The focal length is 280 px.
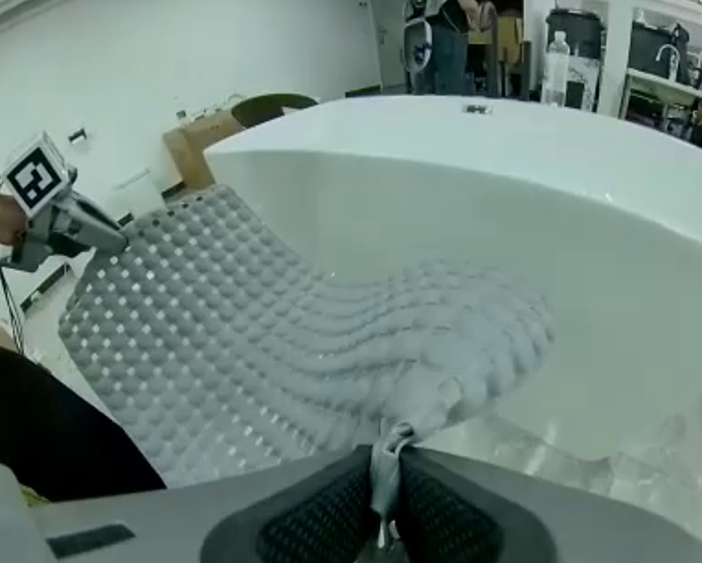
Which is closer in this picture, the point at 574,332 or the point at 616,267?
the point at 616,267

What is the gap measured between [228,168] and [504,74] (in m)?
3.003

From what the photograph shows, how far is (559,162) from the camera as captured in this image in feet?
1.014

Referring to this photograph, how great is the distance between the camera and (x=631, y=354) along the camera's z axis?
260mm

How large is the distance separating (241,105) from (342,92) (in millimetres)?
2908

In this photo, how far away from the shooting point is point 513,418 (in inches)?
20.73

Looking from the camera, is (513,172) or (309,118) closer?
(513,172)

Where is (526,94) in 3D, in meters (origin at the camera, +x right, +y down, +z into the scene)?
(1.787, -2.048, 2.317)

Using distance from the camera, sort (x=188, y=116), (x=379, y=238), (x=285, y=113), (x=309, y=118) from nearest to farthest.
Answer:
(x=379, y=238) → (x=309, y=118) → (x=285, y=113) → (x=188, y=116)

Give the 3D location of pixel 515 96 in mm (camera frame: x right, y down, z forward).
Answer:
(1725, -2083, 2436)

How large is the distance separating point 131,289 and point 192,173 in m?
2.735

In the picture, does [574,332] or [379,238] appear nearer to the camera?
[574,332]

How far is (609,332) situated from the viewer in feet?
0.901

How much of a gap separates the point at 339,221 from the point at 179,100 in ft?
9.832

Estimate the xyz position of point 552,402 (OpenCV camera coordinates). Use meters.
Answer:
(0.390, 0.232, 0.422)

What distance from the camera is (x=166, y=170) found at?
255.9 centimetres

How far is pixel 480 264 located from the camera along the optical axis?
38.5 centimetres

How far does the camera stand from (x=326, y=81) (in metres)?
3.422

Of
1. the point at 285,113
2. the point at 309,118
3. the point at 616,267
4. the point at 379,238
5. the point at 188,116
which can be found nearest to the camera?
the point at 616,267

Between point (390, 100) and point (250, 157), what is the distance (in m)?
0.613

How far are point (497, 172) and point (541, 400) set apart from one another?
0.443 m

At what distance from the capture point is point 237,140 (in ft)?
2.864

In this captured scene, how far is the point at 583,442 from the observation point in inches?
15.90
